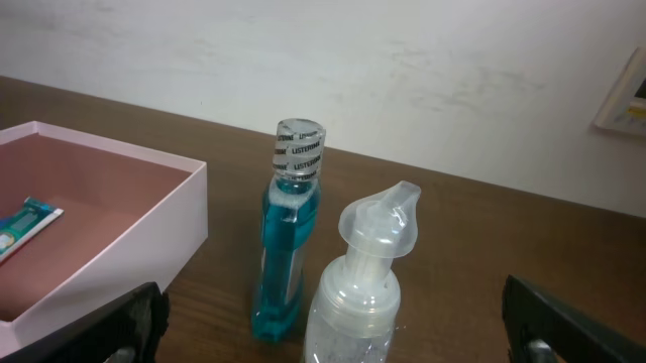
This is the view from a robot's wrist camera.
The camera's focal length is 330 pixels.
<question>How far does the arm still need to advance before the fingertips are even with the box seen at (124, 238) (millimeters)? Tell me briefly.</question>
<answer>Around 109 millimetres forward.</answer>
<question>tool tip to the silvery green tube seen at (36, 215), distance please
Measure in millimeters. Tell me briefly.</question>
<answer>Close to 366 millimetres.</answer>
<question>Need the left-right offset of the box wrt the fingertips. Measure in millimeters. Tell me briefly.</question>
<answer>131 millimetres to the left, approximately.</answer>
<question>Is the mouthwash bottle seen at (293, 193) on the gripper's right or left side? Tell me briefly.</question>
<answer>Left, no doubt.</answer>
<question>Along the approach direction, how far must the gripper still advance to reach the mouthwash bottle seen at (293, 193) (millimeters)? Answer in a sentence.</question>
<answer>That'd be 115 millimetres.</answer>
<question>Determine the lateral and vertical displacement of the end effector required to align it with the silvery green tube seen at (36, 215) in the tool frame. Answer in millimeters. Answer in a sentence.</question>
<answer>You'd move 285 millimetres to the left and 96 millimetres down.</answer>
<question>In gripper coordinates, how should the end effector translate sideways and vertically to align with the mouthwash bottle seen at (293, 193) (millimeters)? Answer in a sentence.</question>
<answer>The alignment correction needed for the mouthwash bottle seen at (293, 193) in the tool frame is 18 millimetres to the left and 23 millimetres down.</answer>
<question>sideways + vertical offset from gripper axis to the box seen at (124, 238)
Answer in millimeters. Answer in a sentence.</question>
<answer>To line the gripper up with the box seen at (124, 238) in its own frame, it should move 131 millimetres to the left and 55 millimetres down.</answer>
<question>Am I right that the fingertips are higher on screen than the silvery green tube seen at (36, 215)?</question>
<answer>No.</answer>
